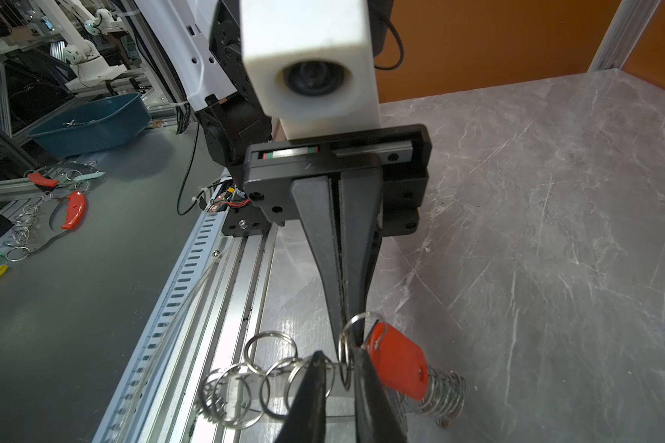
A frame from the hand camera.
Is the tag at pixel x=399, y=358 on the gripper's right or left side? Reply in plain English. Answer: Right!
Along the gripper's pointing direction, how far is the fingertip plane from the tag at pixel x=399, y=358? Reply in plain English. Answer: Roughly 0.9 centimetres.
